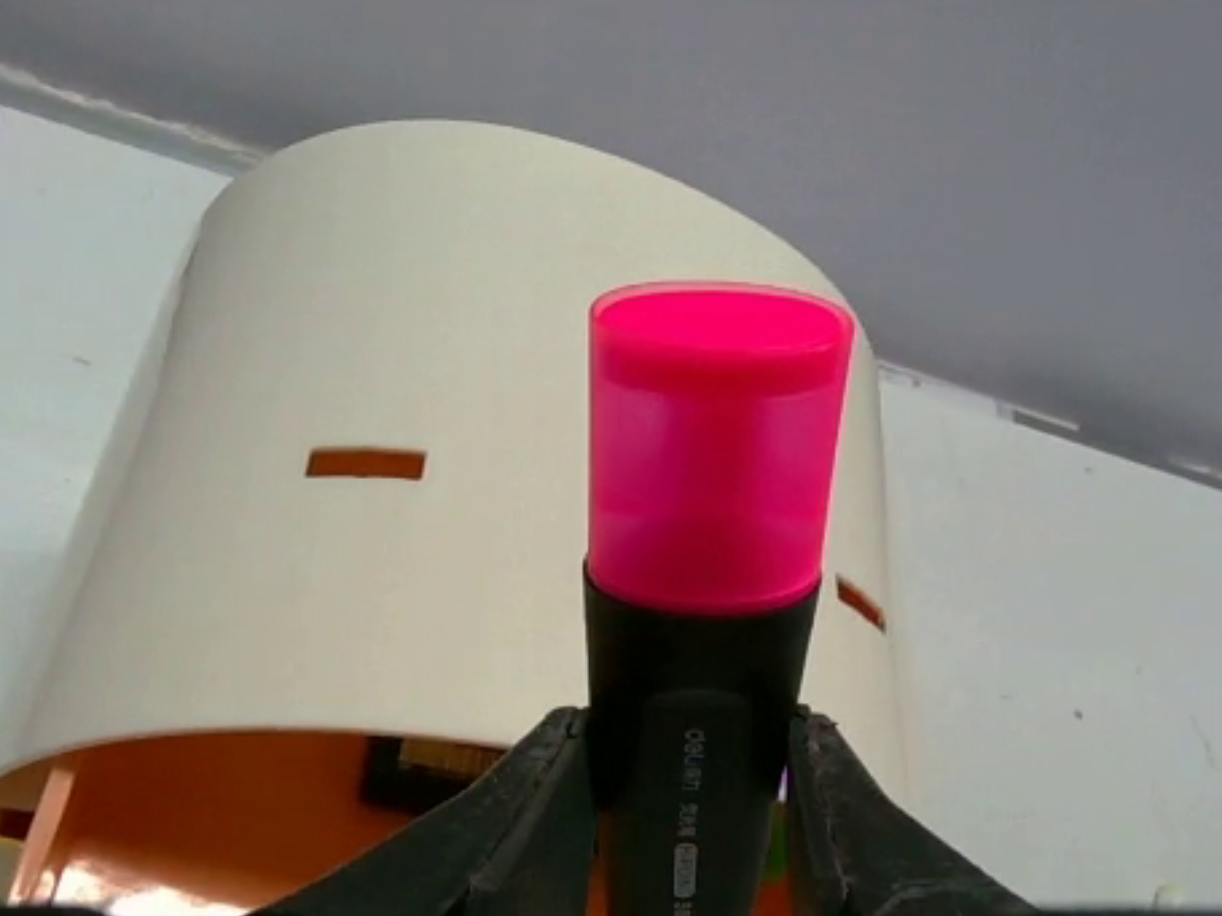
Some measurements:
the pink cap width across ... 2.6 centimetres.
